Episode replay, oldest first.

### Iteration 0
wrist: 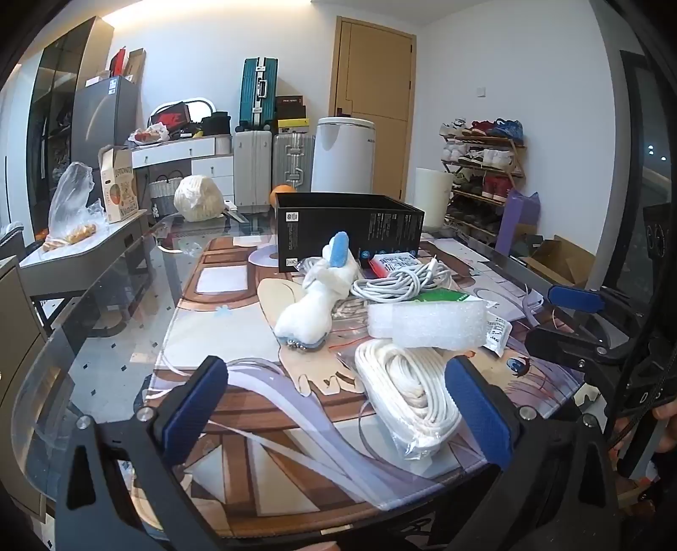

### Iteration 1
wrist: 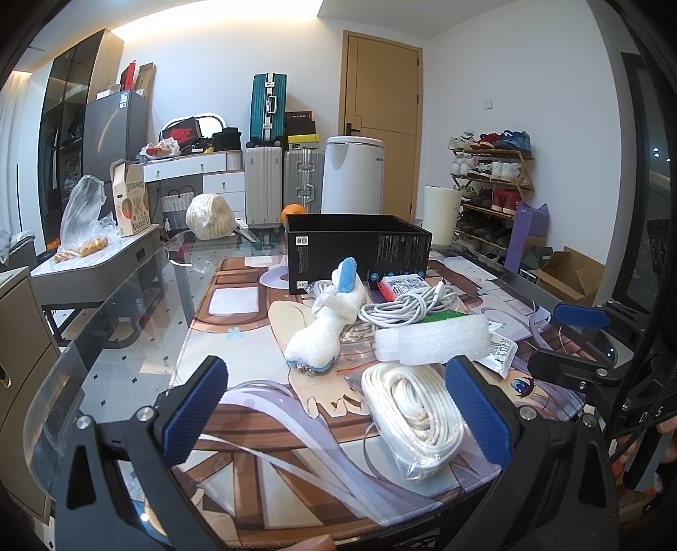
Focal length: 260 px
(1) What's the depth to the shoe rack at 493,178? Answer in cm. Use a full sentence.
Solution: The distance between the lens and the shoe rack at 493,178 is 138.5 cm.
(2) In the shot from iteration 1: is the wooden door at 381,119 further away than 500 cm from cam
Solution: no
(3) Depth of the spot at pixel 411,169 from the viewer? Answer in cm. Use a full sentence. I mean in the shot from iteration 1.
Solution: The camera depth at the spot at pixel 411,169 is 260.2 cm.
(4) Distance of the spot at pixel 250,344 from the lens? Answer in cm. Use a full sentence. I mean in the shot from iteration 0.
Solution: The distance from the camera to the spot at pixel 250,344 is 18.0 cm.
